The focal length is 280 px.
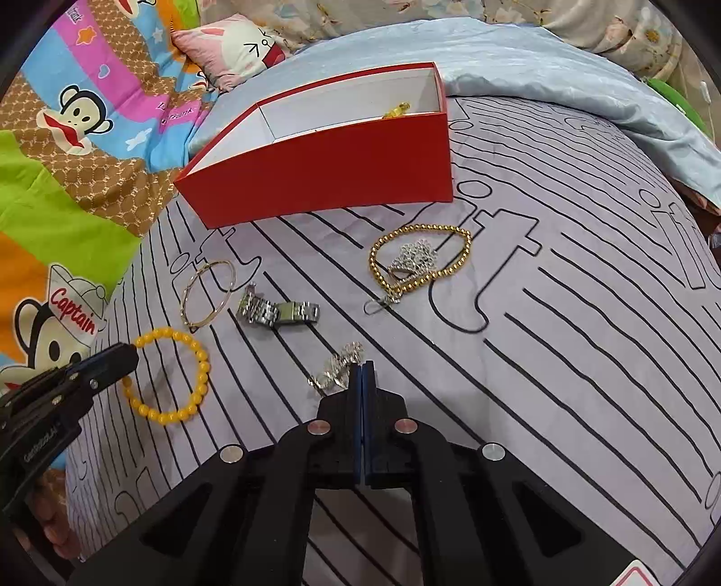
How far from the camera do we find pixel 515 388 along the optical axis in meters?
0.110

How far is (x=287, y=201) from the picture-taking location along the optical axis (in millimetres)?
199

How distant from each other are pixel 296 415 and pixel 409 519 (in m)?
0.075

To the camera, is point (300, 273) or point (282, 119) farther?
point (282, 119)

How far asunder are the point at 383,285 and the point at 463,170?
12.1 centimetres

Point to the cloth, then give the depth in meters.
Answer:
[586, 315], 0.113 meters

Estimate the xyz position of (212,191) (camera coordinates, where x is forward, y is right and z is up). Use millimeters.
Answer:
(195, -124, 93)

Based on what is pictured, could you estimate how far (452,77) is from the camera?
252 millimetres

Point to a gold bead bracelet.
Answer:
[418, 259]

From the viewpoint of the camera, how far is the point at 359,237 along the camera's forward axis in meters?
0.178

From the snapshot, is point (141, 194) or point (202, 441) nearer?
point (202, 441)

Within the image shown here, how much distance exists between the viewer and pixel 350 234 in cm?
18.2

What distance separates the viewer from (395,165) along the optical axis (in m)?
0.158

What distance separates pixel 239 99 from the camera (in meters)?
0.453

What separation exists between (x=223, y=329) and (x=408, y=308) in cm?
12.2

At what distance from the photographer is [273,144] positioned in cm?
15.3

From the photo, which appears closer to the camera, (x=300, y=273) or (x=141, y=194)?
(x=300, y=273)

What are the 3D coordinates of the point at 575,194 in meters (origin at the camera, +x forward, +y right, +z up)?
(0.152, 0.160, 0.082)

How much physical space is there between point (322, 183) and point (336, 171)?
0.050 ft
